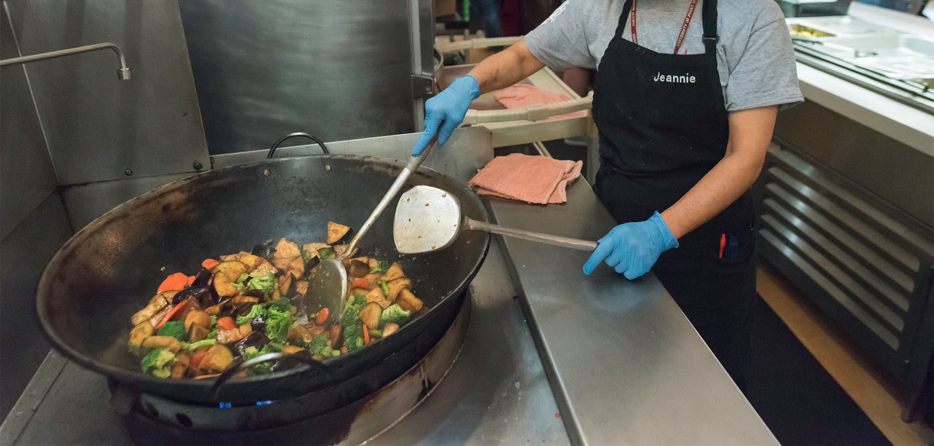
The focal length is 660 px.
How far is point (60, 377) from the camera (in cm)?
89.1
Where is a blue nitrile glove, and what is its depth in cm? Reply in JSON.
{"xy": [633, 246], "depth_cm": 97.3}
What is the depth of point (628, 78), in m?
1.223
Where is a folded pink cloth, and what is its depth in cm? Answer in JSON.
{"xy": [527, 178], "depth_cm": 125.0}
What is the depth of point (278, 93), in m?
1.312
